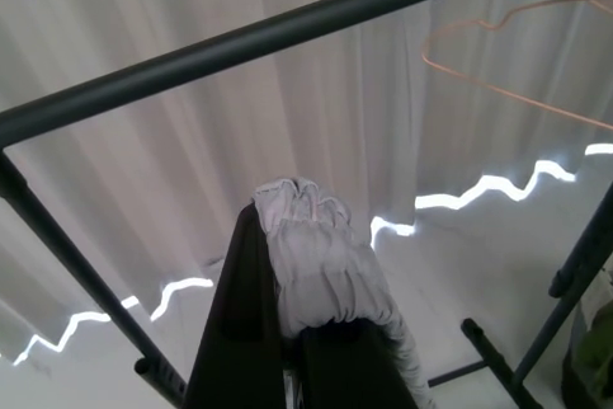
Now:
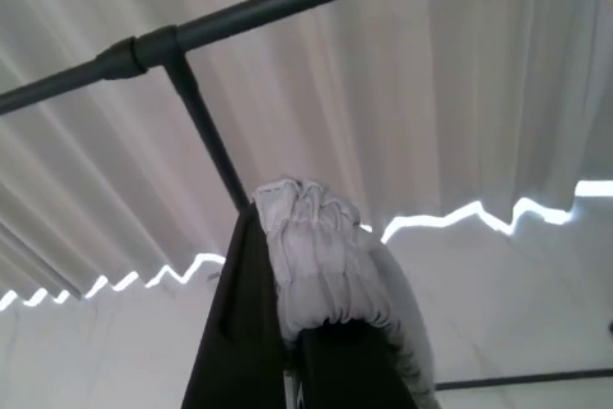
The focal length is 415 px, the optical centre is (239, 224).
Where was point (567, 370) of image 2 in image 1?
[436, 371]
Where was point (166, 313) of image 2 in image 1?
[41, 393]
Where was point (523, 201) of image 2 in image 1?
[376, 219]
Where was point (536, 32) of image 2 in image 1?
[367, 75]
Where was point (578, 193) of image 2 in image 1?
[416, 207]
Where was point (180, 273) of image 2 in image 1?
[54, 341]
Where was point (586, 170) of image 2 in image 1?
[421, 188]
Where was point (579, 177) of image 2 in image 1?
[416, 194]
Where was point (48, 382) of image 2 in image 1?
out of view
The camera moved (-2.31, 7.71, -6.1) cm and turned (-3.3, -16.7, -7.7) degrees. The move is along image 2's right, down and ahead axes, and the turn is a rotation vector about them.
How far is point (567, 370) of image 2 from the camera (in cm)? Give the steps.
Match in image 1: (436, 371)
Lens distortion: small
Without the rotation = (436, 371) rotated by (3.3, 16.7, 7.7) degrees = (580, 410)
Shift in y = 410 - 370 = 40 px
Pixels from centre = 410 - 224 = 186 px
Depth = (focal length × move down - pixels from centre × move ahead) / shift = (415 × 7.71 - 186 × (-6.1)) / 40 = (3199.65 - (-1134.6)) / 40 = 4334.25 / 40 = 108.4 cm
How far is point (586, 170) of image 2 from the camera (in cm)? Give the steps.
Match in image 1: (421, 188)
Lens distortion: small
Without the rotation = (421, 188) rotated by (3.3, 16.7, 7.7) degrees = (599, 193)
Shift in y = 193 - 170 = 23 px
Pixels from centre = 193 - 224 = -31 px
Depth = (focal length × move down - pixels from centre × move ahead) / shift = (415 × 7.71 - (-31) × (-6.1)) / 23 = (3199.65 - 189.1) / 23 = 3010.55 / 23 = 130.9 cm
